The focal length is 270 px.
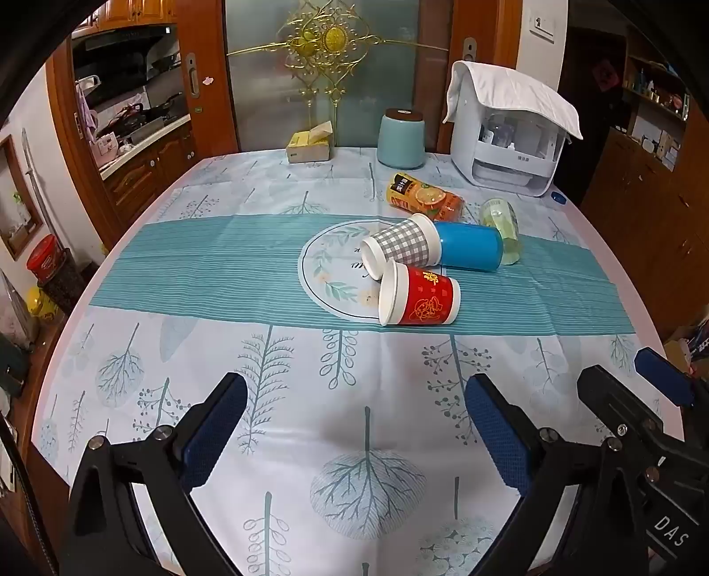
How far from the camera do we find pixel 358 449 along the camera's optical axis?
0.220m

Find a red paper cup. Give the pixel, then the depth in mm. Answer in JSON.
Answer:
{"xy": [421, 299], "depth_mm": 265}

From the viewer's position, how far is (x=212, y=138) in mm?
651

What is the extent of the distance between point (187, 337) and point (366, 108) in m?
0.716

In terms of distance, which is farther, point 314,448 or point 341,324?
point 341,324

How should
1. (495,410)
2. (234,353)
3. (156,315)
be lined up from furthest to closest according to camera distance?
(156,315) → (234,353) → (495,410)

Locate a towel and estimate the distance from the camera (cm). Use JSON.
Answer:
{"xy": [517, 95], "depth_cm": 35.2}

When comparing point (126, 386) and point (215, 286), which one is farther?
point (215, 286)

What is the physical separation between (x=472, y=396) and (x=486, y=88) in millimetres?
551

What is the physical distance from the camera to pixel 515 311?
32.2cm

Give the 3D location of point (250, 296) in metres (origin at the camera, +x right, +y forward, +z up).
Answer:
(-0.131, 0.331, 0.006)

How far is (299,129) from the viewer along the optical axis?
672 mm

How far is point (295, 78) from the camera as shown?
21.74 inches

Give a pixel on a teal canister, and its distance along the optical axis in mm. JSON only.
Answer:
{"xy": [401, 140], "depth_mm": 525}

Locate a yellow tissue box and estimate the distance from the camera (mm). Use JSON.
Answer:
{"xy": [308, 146], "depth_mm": 570}

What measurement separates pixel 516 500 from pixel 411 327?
22.9cm

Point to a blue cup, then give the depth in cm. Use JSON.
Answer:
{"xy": [470, 246], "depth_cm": 32.8}

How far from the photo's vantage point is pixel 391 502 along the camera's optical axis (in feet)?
0.614

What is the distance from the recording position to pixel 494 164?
483mm

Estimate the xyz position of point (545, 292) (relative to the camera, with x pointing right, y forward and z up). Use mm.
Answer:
(298, 345, 13)

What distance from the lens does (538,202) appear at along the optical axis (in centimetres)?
54.0

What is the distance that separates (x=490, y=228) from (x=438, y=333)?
0.169 m

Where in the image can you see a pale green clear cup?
[503,224]
